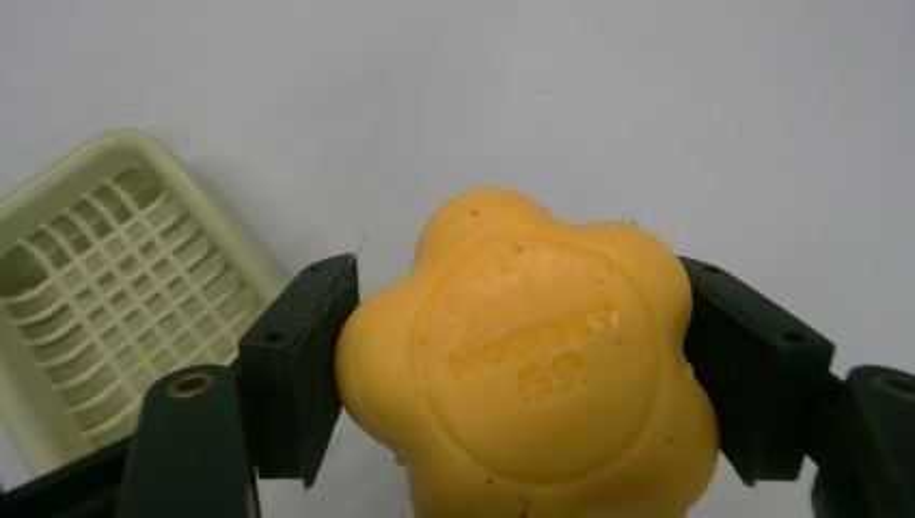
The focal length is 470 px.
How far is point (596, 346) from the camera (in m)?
0.067
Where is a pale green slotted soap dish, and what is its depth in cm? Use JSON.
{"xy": [141, 281], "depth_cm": 16.5}
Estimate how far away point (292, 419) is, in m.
0.067
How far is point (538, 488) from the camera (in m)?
0.066
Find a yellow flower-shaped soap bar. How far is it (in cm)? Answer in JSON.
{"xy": [516, 378], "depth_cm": 6.7}
